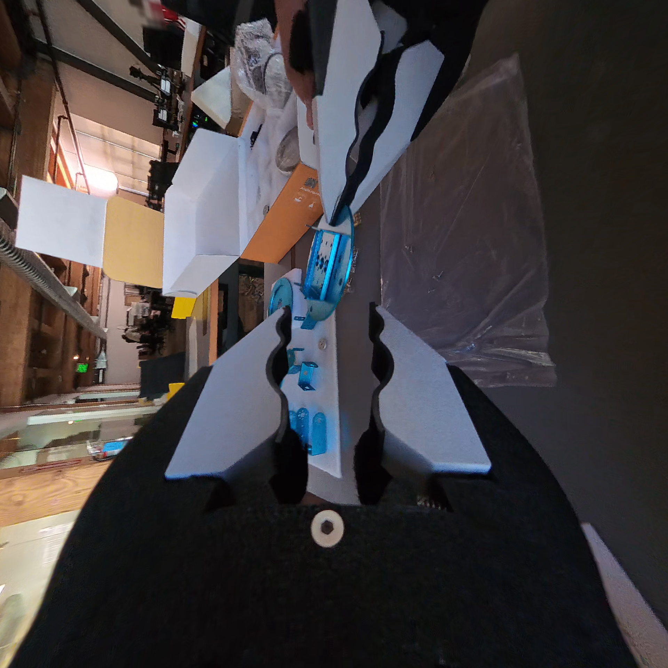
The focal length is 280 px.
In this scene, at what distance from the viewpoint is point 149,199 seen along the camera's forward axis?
492.5 centimetres

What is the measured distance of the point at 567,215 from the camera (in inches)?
8.24

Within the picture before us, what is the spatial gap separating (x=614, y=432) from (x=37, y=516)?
2.832 meters

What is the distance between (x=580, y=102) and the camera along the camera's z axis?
0.678ft

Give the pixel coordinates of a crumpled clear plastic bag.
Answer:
[462, 253]

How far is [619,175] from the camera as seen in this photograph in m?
0.187

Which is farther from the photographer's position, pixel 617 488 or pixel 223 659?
pixel 617 488

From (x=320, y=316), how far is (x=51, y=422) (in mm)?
6880

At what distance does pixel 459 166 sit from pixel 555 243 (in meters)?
0.128

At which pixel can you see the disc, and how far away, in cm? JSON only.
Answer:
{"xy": [344, 260], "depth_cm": 16.3}

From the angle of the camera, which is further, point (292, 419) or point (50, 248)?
point (50, 248)

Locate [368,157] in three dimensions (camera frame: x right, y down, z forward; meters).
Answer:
(0.021, -0.104, 0.165)

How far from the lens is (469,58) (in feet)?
0.926

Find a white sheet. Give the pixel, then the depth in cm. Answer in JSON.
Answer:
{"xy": [331, 379], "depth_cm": 44.5}

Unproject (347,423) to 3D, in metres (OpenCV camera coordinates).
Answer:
(0.020, 0.131, 0.411)

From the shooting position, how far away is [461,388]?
8.5 cm

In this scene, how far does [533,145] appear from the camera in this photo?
230 mm

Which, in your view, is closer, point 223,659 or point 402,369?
point 223,659

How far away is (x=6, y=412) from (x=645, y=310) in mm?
7682

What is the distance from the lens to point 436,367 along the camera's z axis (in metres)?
0.092
